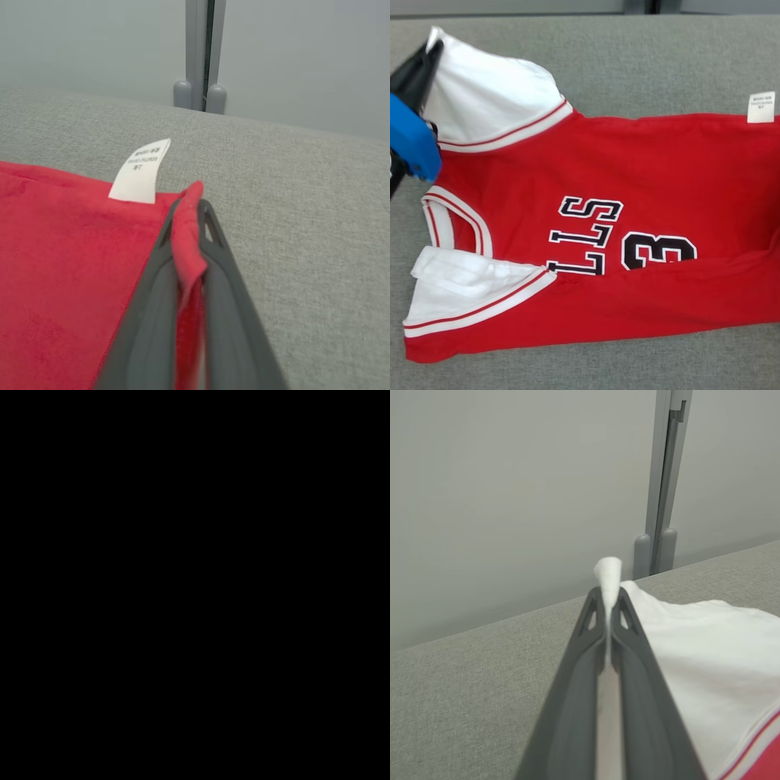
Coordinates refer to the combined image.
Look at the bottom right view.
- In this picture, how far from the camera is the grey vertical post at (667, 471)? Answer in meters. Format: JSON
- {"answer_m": 0.482}
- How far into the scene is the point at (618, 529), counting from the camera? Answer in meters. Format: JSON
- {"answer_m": 0.543}
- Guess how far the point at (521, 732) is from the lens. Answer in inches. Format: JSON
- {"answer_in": 8.0}
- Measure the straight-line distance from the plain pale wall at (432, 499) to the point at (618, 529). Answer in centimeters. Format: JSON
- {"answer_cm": 33.0}
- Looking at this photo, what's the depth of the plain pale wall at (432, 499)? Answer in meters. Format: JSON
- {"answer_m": 0.436}
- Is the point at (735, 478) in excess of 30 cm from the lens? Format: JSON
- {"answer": true}
